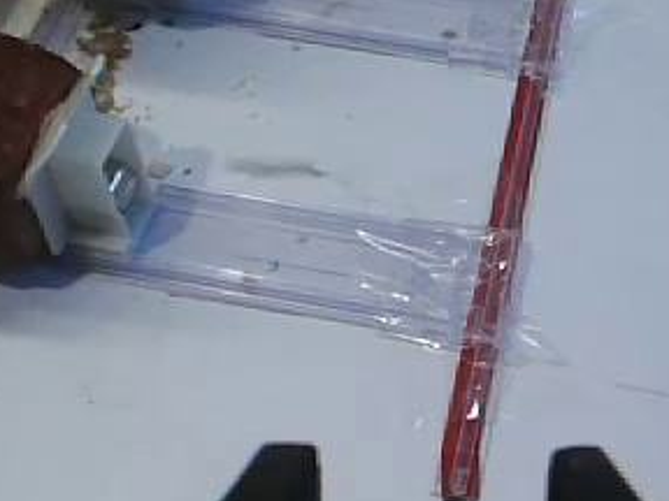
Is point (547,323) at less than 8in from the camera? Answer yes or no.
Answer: No
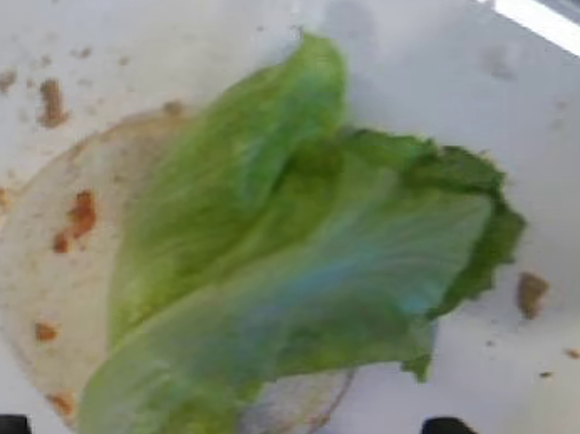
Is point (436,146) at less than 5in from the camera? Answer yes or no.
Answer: No
